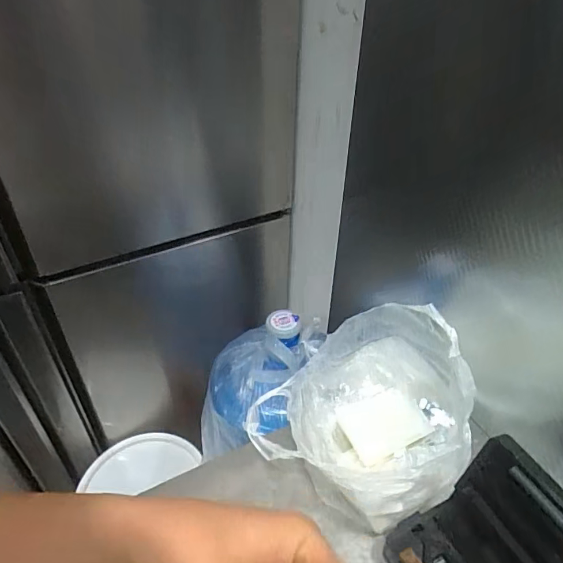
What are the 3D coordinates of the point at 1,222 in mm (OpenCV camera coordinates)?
(-444, -94, 710)

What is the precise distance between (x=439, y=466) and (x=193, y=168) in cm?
87.1

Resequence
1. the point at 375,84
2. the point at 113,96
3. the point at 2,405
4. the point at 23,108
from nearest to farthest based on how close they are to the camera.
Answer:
the point at 375,84 < the point at 2,405 < the point at 113,96 < the point at 23,108

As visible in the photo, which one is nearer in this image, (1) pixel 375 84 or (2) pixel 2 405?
(1) pixel 375 84

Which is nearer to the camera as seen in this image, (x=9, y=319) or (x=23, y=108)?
(x=9, y=319)

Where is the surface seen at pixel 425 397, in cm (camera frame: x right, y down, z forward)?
(19.2, 15.4, 59.6)

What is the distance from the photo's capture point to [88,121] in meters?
1.087

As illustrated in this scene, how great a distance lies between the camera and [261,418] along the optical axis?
74.0 cm

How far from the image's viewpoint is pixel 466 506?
0.486m

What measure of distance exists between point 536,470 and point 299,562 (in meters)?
0.347

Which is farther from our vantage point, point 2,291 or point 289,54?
point 2,291

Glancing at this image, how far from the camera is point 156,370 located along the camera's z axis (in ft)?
4.194

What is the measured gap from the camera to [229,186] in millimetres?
1124

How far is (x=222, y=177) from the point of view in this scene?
1103mm

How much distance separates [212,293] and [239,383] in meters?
0.446

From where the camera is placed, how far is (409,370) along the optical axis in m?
0.632

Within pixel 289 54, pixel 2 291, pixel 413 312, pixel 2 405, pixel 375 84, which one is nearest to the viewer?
pixel 289 54

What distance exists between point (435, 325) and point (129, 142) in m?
0.859

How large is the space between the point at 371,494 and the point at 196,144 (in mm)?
795

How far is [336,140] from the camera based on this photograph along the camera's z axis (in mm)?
822

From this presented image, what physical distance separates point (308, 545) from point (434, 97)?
0.780 meters

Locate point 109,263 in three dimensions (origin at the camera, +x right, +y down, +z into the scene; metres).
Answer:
(-0.320, -0.034, 0.835)

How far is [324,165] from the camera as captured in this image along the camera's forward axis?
871mm
